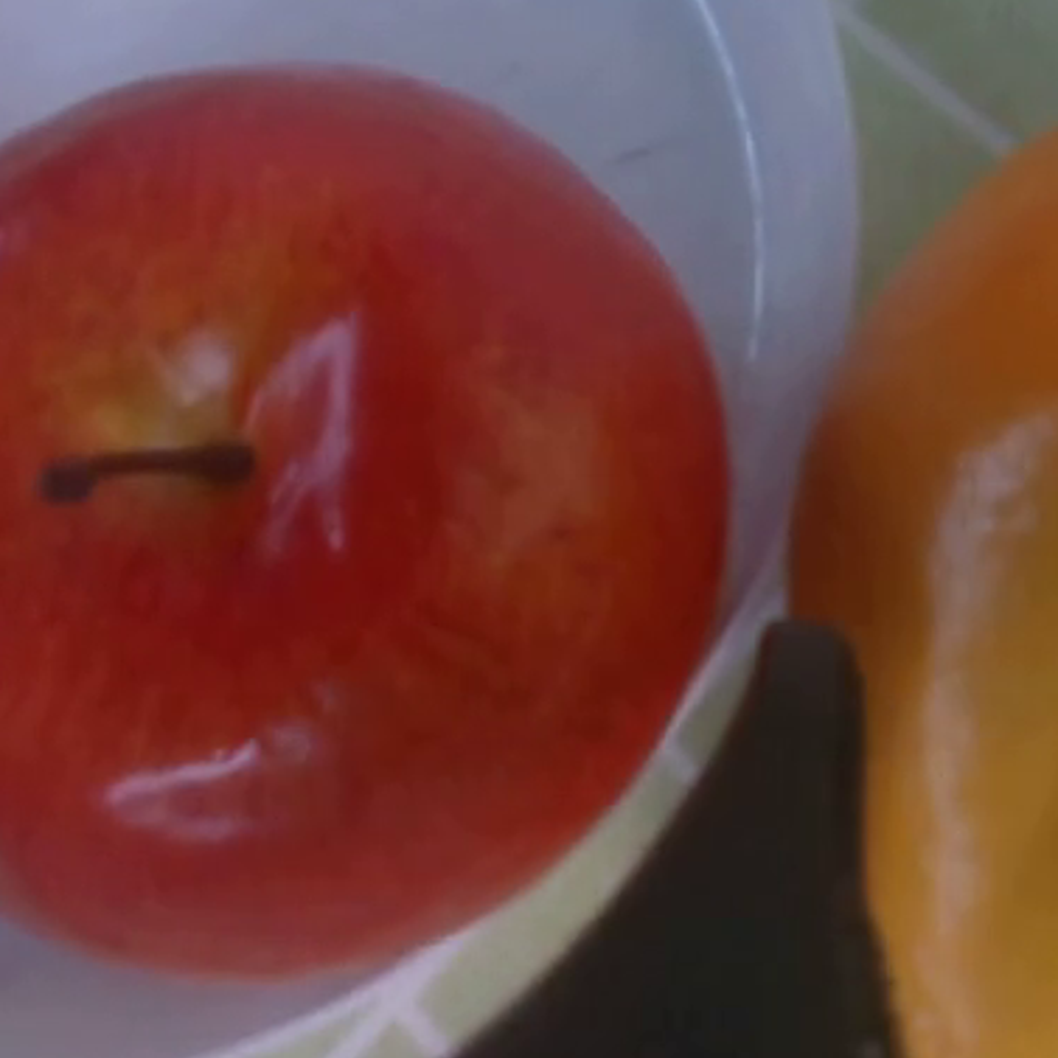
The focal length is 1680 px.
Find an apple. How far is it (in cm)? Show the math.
Pixel: (296, 456)
Edges: (293, 71), (293, 975)
Span in the image = 975 - 71 = 904 px
Real span: about 7.4 cm
Distance from the camera = focal length * real span / span in the image = 1680 * 7.4 / 904 = 13.8 cm
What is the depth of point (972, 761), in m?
0.130
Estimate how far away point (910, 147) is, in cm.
20.0
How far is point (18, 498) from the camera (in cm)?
12.6
